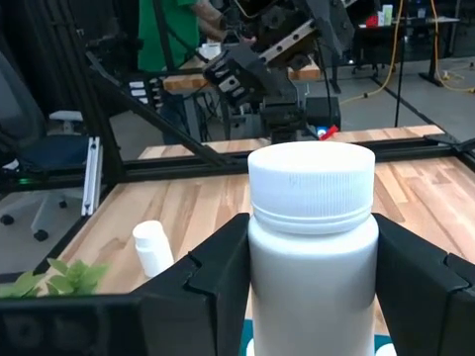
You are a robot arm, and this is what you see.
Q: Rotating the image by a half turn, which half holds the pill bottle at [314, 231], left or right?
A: left
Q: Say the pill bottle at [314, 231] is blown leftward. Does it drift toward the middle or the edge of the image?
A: the middle
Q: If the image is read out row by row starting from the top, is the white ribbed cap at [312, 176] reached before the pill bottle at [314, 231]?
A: yes
